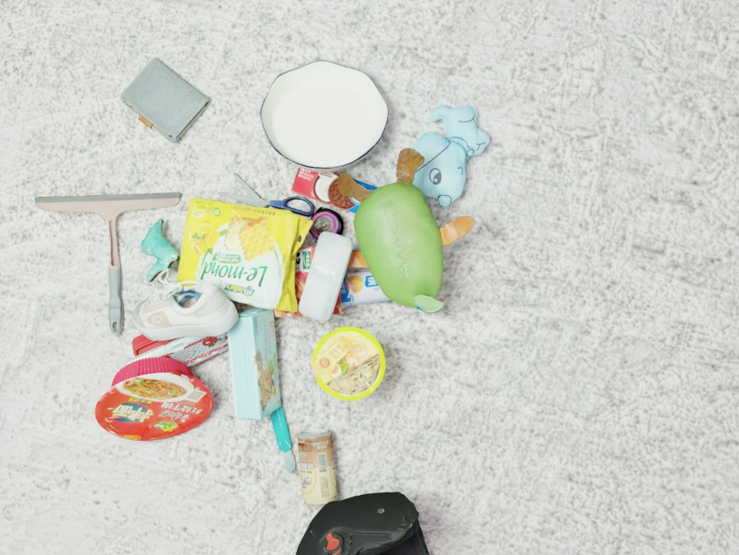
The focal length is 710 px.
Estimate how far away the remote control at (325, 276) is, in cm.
109.0
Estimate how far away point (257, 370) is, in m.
1.13
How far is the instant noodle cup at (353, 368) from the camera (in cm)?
112.8
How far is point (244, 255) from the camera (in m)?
1.12
